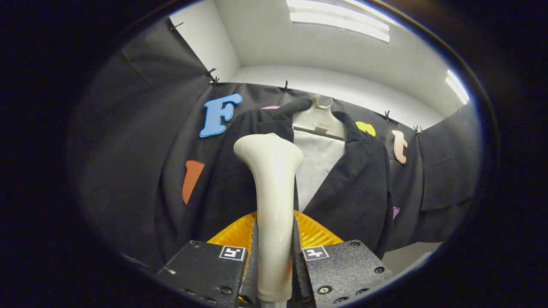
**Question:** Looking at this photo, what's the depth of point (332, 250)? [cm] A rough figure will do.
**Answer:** 6 centimeters

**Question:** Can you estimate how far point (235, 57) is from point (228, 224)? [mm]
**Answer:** 2355 millimeters

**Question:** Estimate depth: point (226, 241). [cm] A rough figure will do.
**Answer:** 8 centimeters

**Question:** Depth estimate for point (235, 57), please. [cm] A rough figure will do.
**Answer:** 150 centimeters

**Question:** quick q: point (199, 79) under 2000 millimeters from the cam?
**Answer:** yes

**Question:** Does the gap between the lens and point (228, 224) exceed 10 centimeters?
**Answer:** yes

